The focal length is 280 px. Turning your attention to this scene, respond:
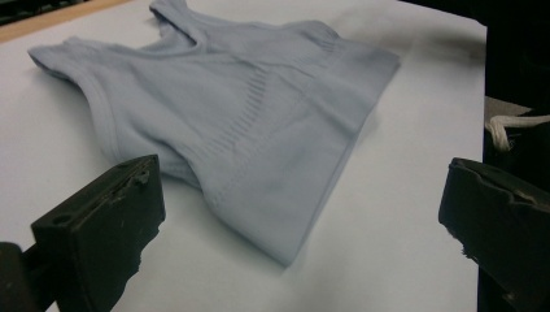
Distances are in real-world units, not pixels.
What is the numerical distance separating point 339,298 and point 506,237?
11.0cm

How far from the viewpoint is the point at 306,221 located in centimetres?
18.8

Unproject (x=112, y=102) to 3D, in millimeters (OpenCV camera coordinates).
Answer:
(-115, -38, 198)

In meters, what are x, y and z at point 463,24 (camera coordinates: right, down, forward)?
(0.309, -0.217, 0.458)

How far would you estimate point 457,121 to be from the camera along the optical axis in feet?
0.909

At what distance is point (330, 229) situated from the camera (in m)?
0.187

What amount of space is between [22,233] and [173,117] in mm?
115

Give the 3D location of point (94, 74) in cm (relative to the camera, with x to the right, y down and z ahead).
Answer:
(-14.4, -6.5, 22.2)

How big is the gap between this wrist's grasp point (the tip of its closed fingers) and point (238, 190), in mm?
73

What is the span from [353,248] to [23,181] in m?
0.231

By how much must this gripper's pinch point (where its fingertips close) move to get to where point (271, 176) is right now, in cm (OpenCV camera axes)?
(-1.2, 0.6, 8.3)

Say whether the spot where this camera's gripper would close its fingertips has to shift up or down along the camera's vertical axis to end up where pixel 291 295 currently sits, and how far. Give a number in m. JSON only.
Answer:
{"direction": "down", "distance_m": 0.070}

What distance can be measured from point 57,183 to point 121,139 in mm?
64

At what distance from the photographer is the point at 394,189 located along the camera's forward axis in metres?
0.214

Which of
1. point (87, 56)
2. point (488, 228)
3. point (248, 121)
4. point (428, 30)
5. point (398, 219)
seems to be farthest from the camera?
point (428, 30)

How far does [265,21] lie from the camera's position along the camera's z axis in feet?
1.355

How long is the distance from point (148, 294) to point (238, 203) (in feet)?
0.225

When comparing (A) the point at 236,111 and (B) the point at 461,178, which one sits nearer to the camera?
(B) the point at 461,178

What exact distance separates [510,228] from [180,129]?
7.12 inches

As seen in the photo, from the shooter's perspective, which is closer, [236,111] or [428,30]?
[236,111]

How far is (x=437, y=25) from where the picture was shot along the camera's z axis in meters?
0.449

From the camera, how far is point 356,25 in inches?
16.86

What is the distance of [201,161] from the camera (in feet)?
0.588

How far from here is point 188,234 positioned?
0.584 feet

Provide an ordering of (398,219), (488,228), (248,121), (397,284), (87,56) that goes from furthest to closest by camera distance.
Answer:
(87,56)
(248,121)
(398,219)
(397,284)
(488,228)

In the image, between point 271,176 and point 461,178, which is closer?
point 461,178

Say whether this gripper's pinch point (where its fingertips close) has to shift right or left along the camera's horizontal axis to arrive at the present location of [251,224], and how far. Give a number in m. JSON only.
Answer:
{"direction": "left", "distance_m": 0.024}
